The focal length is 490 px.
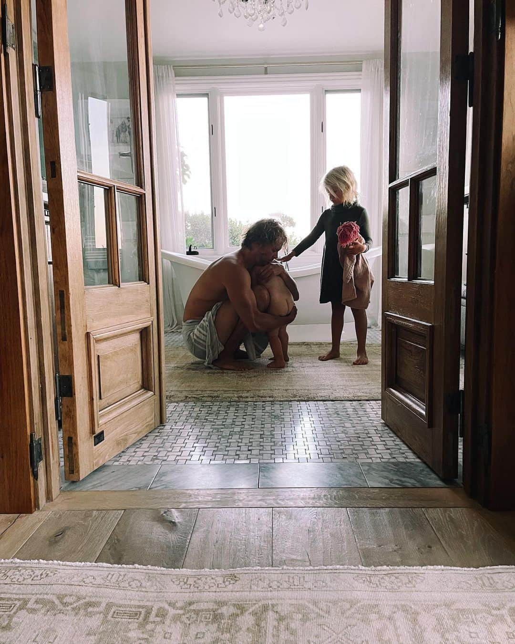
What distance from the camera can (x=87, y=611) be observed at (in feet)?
3.01

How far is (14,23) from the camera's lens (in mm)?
1267

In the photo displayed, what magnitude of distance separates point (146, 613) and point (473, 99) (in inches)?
57.5

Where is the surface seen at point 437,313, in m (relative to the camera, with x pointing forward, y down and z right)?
(1.50, -0.03, 0.55)

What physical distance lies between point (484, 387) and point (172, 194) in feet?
14.3

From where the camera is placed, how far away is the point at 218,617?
90 cm

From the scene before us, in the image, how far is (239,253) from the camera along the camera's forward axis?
10.0 feet

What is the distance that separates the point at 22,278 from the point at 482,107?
130 centimetres

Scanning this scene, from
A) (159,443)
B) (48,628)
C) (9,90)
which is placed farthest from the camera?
(159,443)

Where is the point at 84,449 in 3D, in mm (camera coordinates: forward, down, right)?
(1536, 399, -543)

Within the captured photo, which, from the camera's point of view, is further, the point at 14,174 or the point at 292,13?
the point at 292,13

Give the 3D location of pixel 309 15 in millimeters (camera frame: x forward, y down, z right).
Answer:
(4238, -2661, 453)

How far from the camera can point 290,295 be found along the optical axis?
326 cm

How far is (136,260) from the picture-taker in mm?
1933

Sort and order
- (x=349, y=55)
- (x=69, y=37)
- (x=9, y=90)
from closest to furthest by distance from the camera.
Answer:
1. (x=9, y=90)
2. (x=69, y=37)
3. (x=349, y=55)

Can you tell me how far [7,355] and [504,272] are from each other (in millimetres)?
1324

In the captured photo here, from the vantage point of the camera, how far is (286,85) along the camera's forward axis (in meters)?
5.13

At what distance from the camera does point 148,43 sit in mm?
1965

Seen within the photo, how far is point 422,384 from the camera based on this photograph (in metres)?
1.66

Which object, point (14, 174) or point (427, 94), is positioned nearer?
point (14, 174)

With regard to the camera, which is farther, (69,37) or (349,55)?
(349,55)

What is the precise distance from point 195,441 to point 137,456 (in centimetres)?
24

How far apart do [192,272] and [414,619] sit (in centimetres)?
363
